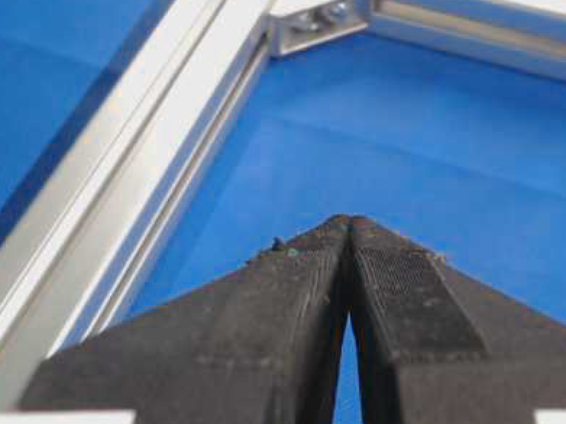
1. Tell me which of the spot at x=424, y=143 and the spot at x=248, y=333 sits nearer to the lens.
the spot at x=248, y=333
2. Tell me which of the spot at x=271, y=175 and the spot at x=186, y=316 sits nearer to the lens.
the spot at x=186, y=316
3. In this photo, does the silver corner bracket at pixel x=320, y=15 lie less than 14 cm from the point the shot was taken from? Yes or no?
no
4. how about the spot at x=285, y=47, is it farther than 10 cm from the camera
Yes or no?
yes
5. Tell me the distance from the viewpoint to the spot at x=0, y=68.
32.4 cm
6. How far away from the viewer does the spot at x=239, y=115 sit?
31.2 cm
